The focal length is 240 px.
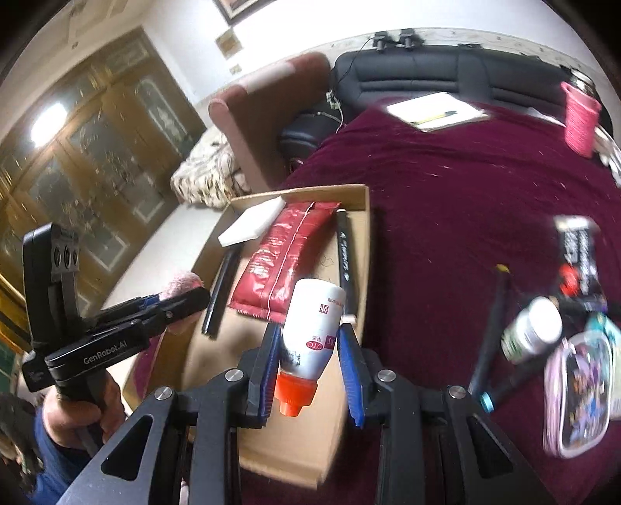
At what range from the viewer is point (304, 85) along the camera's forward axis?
47.82 inches

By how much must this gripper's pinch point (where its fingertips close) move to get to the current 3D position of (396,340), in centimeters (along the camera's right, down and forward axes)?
(7.7, 2.6, 6.1)

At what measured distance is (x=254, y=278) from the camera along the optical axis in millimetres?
244

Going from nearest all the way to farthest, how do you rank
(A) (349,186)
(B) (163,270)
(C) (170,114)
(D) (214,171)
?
(A) (349,186) → (D) (214,171) → (B) (163,270) → (C) (170,114)

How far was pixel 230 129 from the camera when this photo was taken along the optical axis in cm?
109.1

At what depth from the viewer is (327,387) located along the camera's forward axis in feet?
0.608

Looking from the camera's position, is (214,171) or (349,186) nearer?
(349,186)

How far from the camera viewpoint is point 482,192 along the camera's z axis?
9.43 inches

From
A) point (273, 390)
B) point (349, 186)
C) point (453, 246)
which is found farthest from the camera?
point (349, 186)

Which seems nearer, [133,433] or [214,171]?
[133,433]

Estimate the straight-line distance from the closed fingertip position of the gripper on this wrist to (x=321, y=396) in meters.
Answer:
0.091

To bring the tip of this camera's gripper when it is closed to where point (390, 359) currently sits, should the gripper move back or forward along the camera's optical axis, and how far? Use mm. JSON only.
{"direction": "forward", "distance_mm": 53}

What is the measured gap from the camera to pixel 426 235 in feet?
0.785

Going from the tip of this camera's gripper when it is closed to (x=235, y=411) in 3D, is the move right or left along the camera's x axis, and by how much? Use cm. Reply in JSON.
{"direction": "left", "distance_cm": 2.4}

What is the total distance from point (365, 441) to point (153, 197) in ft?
10.220

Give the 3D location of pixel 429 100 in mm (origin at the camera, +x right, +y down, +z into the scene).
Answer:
(299, -408, 416)

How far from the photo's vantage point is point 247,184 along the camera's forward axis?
1.480 meters

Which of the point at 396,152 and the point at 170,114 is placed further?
the point at 170,114

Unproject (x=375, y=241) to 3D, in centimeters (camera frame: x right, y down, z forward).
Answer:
(7.8, -3.0, 26.0)

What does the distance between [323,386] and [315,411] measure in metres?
0.023

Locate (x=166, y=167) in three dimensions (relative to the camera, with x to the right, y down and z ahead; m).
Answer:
(-1.741, -1.248, 2.404)

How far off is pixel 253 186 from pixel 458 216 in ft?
4.660

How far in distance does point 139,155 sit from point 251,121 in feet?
6.626

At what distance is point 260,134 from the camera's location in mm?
1176

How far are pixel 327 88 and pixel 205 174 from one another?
3.939 ft

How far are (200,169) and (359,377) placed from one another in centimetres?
228.7

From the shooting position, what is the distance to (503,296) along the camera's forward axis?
0.156m
